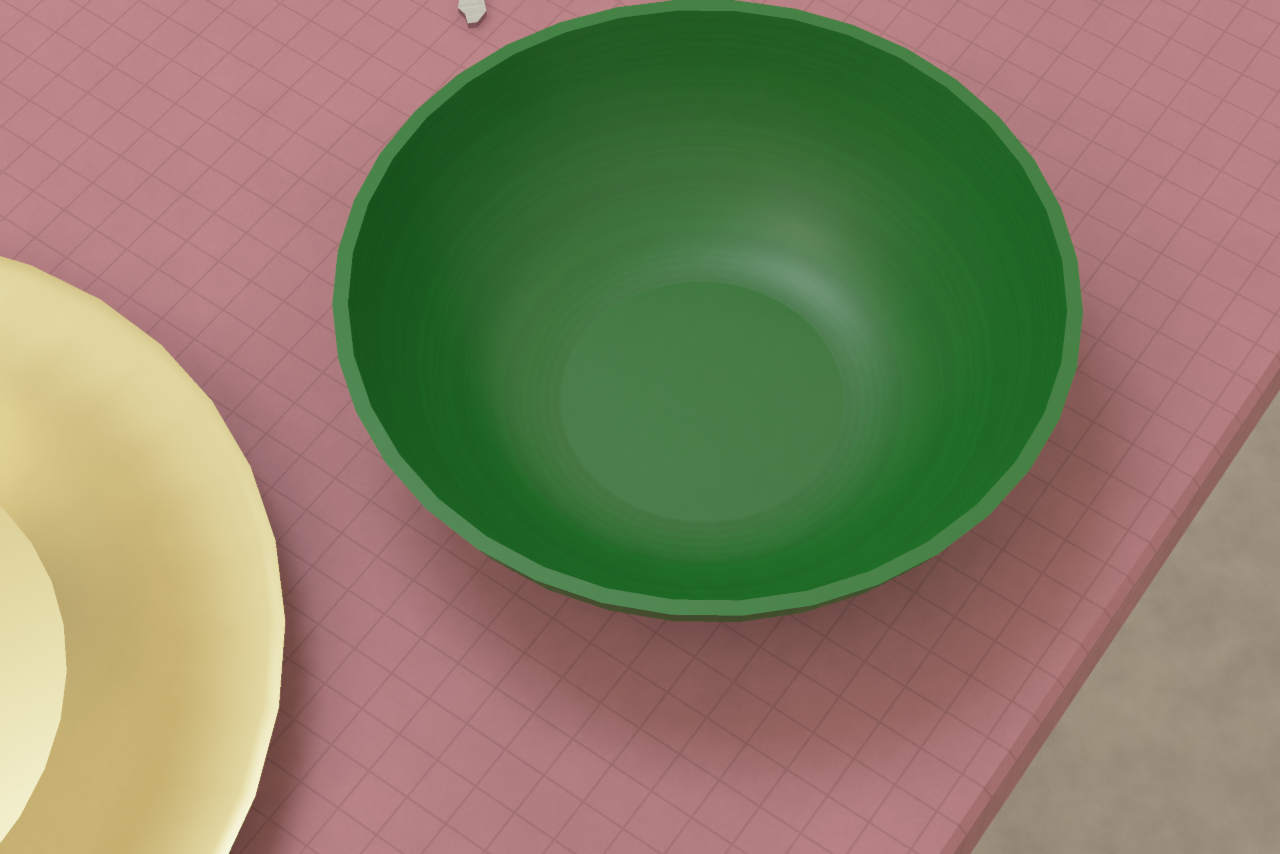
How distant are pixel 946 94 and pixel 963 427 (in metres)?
0.069

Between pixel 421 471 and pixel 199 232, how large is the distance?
0.106 m

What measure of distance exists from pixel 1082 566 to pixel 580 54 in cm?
14.8

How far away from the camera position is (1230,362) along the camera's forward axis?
1.588ft

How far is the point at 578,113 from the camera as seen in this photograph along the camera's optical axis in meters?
0.483

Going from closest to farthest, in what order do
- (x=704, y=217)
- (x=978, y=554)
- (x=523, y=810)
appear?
1. (x=523, y=810)
2. (x=978, y=554)
3. (x=704, y=217)

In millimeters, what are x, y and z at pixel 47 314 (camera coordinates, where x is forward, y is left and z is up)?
(473, 123, 23)

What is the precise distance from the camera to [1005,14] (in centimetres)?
53.5

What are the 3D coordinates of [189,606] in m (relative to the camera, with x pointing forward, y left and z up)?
(0.440, 0.087, -0.035)

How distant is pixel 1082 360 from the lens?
0.484 m

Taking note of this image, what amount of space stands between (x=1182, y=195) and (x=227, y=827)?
0.820 ft

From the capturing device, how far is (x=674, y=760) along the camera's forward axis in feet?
1.433

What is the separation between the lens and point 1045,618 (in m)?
0.453

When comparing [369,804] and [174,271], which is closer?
[369,804]

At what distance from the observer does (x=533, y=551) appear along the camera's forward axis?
43.5 cm

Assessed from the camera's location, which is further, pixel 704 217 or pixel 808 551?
pixel 704 217

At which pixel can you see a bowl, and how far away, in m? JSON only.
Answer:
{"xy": [707, 309], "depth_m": 0.487}

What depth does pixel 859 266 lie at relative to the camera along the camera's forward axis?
485 mm
